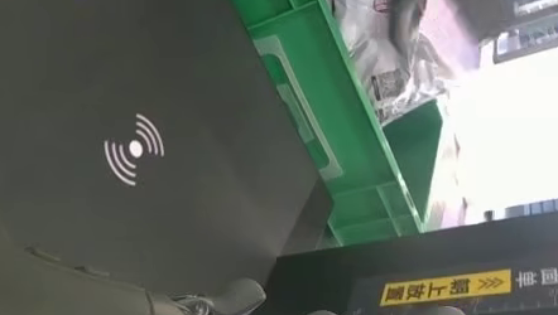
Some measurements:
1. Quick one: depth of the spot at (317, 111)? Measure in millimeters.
~598 millimeters
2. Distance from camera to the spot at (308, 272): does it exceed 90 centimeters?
no
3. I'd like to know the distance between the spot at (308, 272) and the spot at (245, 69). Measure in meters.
~0.212 meters
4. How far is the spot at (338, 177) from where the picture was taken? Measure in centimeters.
~63.3 centimeters
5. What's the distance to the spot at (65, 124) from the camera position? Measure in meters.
~0.354 meters
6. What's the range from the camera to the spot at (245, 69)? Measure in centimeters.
~54.8 centimeters
